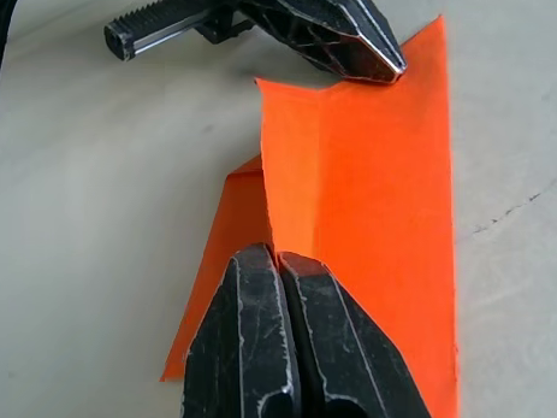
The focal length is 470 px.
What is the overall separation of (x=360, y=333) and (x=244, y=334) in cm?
1.7

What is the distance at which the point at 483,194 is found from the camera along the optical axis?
0.131 m

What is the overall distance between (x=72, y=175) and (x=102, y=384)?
0.098m

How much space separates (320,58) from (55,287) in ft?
0.413

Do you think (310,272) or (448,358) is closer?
(310,272)

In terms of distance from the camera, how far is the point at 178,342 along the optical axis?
0.430 feet

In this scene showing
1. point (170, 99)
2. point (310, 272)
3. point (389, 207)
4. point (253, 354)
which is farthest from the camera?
point (170, 99)

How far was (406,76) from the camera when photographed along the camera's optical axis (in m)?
0.164

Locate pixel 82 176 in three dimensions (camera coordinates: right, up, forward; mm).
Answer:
(-82, 14, 191)

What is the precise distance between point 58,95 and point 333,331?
0.723 ft

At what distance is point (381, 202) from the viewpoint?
0.449 feet

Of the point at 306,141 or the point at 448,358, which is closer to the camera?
the point at 448,358

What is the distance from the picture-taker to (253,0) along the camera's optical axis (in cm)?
17.8

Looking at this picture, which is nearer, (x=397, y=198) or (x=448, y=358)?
(x=448, y=358)

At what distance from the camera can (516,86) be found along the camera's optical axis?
14.7cm

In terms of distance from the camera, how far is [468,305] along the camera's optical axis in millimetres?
114

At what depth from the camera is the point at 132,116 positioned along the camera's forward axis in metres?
0.205

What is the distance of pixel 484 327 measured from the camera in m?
0.110

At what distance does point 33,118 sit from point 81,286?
4.65 inches

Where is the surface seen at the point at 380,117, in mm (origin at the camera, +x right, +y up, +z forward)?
(33, 30, 157)

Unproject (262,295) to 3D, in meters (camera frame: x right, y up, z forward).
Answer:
(-0.002, -0.013, 0.073)

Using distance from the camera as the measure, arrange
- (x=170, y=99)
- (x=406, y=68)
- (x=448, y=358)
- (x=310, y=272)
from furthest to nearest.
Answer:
(x=170, y=99) > (x=406, y=68) > (x=448, y=358) > (x=310, y=272)
